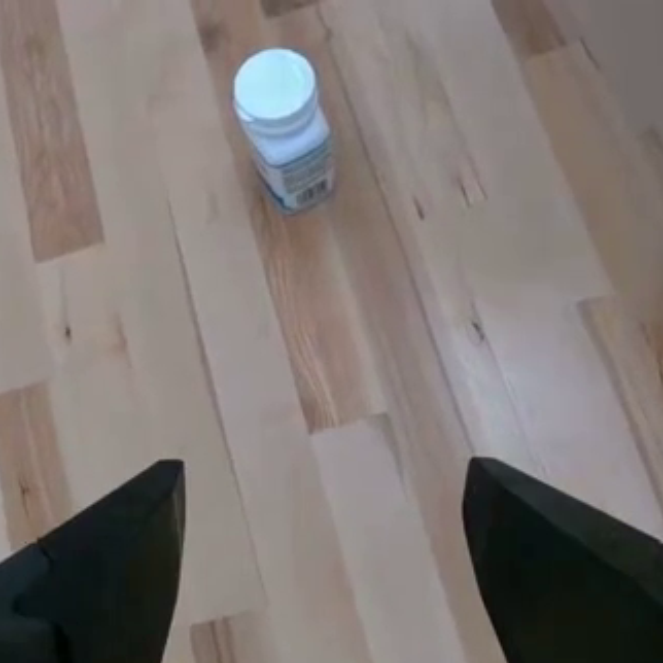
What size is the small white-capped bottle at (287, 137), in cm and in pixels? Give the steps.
Real size ≈ 8.8 cm
Edge pixels: (264, 50), (306, 207)
Size in the image = √((306 - 264)² + (207 - 50)²) = 163 px
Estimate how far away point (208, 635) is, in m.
0.346
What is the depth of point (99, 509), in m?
0.085
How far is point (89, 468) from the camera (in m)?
0.377
